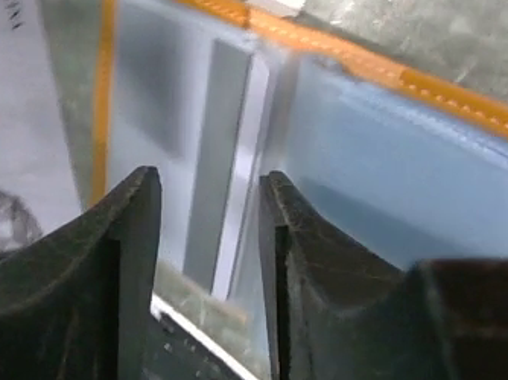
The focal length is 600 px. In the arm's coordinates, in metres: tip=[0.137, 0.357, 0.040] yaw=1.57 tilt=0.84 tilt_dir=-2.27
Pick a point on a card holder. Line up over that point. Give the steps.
Card holder: at (218, 93)
Spot straight below the gripper: (279, 143)
Error right in the picture ≈ -0.022 m
Error up in the picture ≈ 0.010 m
Picture right, in the arm's axes = (cos(yaw), sin(yaw)) = (cos(1.57), sin(1.57)) = (0.001, 1.000)
Picture up, in the arm's axes = (-sin(yaw), cos(yaw)) = (-1.000, 0.001)
Move = error right × picture right + error up × picture up = -0.022 × (0.001, 1.000) + 0.010 × (-1.000, 0.001) = (-0.010, -0.022) m
Target = tip + move = (0.137, 0.357) + (-0.010, -0.022) = (0.127, 0.335) m
Distance to move = √((-0.010)² + (-0.022)²) = 0.024 m
Already lined up (within 0.02 m)? 0.024 ≥ 0.02, so no
